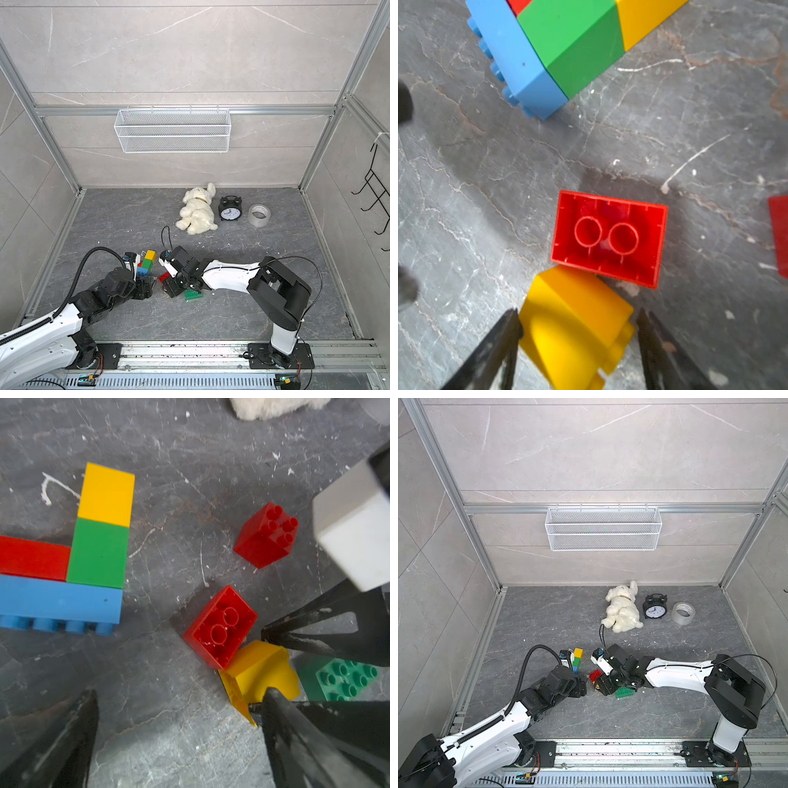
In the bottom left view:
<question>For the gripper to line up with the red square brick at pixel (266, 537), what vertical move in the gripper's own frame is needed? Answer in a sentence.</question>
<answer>Jog 33 mm up.</answer>
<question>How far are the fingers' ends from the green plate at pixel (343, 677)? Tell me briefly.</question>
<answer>Approximately 165 mm.</answer>
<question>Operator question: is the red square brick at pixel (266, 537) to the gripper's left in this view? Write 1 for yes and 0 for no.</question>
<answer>0</answer>
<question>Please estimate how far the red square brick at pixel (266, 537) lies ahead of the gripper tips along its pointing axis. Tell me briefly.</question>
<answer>The red square brick at pixel (266, 537): 109 mm.</answer>
